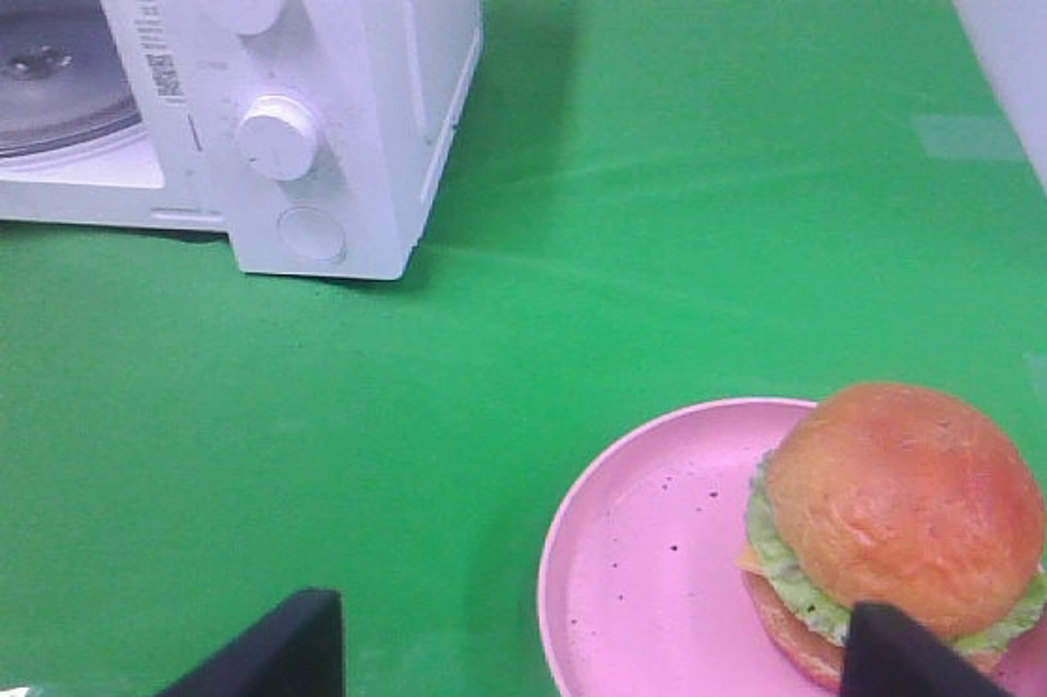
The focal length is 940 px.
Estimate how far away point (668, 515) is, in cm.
44.0
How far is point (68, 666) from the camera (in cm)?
39.2
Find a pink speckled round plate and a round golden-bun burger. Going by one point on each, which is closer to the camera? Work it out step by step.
Pink speckled round plate: at (677, 658), depth ≈ 39.5 cm
Round golden-bun burger: at (901, 532), depth ≈ 32.4 cm
Depths: 32.4 < 39.5
Answer: round golden-bun burger
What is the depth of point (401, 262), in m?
0.517
